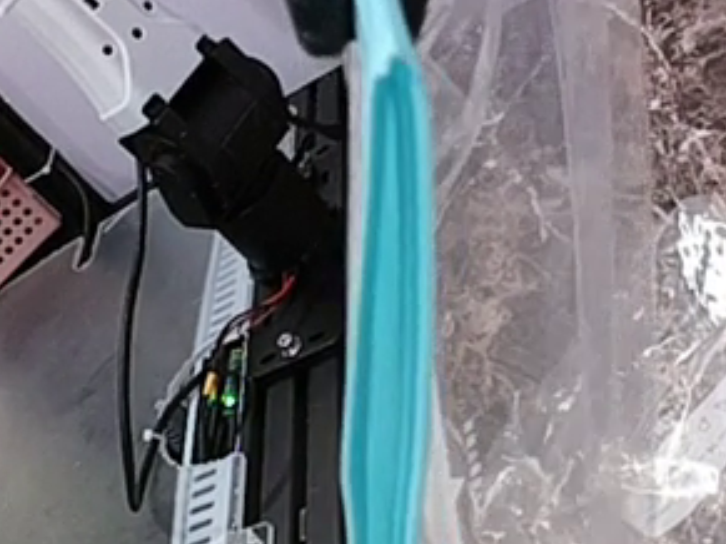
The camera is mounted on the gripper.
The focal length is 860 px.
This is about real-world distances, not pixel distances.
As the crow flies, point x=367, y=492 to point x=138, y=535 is forty-three centimetres.
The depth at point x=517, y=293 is forty-three centimetres.
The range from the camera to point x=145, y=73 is forty-three centimetres.
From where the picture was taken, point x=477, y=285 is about forty-four centimetres away.
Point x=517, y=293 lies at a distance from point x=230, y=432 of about eighteen centimetres.
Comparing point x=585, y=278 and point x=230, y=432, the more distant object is point x=230, y=432.
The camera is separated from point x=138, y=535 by forty-seven centimetres.
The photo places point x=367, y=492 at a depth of eight centimetres.
